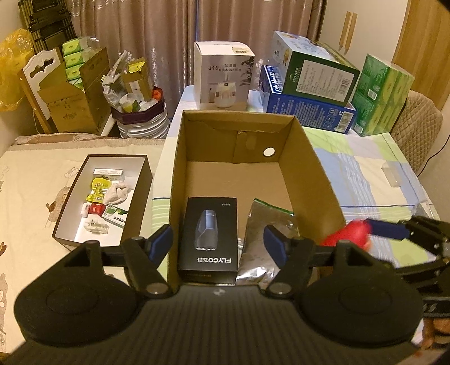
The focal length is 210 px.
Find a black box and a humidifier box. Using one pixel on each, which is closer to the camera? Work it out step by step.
Black box: pixel (208, 245), depth: about 27.1 cm
Humidifier box: pixel (222, 65), depth: about 45.1 cm
Depths: 27.1 < 45.1
Closer to the camera: black box
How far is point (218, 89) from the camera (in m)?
0.501
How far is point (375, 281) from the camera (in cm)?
5.1
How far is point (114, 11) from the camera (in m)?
1.000
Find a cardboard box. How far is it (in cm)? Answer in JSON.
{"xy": [317, 114], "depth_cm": 52.9}
